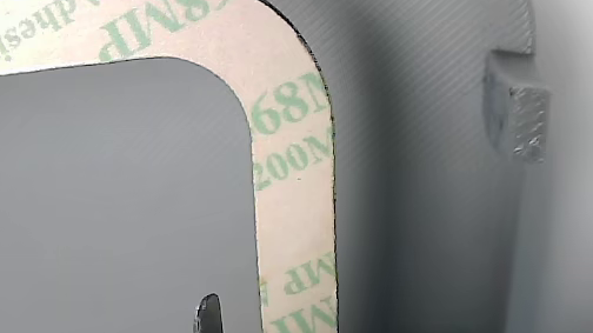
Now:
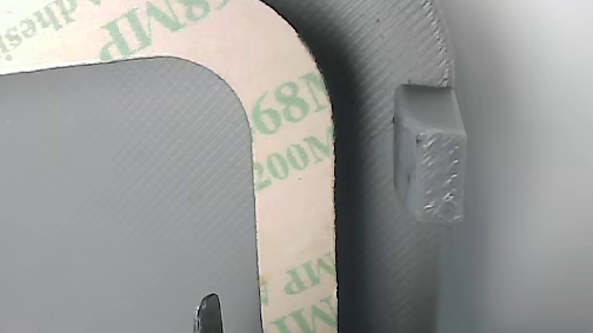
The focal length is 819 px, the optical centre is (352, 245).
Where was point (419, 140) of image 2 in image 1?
[512, 92]
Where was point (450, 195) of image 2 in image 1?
[536, 140]
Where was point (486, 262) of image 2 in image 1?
[549, 220]
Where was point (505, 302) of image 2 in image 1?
[564, 258]
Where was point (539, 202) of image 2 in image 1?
out of view
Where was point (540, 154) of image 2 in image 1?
out of view
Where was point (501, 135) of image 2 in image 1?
[567, 105]
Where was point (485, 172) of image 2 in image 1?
[551, 137]
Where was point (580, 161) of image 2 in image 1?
out of view
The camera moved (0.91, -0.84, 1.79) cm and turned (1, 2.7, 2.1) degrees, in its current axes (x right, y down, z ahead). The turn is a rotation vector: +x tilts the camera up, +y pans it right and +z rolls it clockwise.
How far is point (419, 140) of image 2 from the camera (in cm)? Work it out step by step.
Same point in image 1: (512, 92)
Lens distortion: too large to triangulate
Estimated depth ≈ 10.2 cm
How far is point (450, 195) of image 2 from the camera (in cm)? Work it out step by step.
Same point in image 1: (536, 140)
Lens distortion: too large to triangulate
Estimated depth ≈ 10.6 cm
